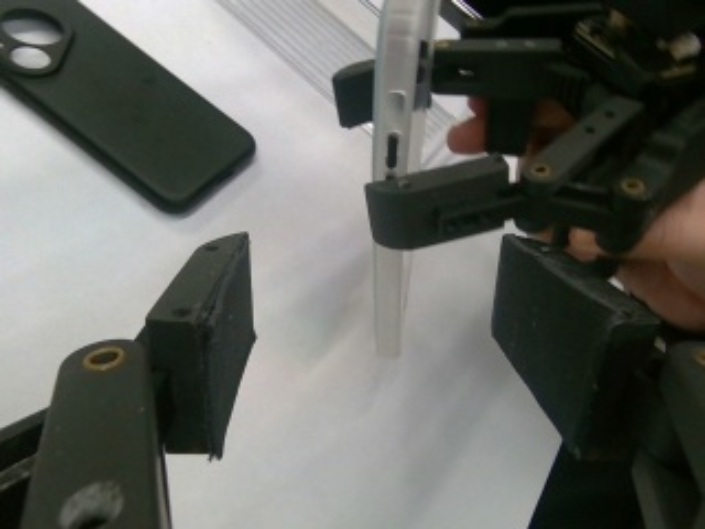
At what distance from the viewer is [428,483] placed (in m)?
0.228

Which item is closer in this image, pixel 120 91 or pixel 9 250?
pixel 9 250

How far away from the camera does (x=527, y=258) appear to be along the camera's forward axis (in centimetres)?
9.5

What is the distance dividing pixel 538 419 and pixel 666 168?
7.23 inches

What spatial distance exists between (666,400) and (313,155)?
0.877 feet

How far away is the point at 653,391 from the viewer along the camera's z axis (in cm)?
7.2

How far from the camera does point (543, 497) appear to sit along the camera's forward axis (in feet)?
0.844

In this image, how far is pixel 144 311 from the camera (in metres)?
0.210

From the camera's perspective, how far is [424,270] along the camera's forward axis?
0.300m

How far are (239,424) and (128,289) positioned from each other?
7.8 centimetres

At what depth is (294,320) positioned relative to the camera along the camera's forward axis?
24.1cm

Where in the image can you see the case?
(391,298)

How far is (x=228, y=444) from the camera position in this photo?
0.197 metres

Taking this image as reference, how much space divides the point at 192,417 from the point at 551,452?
9.80 inches

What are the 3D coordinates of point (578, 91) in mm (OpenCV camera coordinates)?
(81, -62, 176)

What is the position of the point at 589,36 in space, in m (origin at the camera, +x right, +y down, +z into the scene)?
(0.083, -0.080, 0.171)

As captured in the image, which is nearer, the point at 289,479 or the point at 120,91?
the point at 289,479

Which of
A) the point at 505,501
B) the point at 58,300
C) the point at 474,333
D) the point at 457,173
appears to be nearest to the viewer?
the point at 457,173
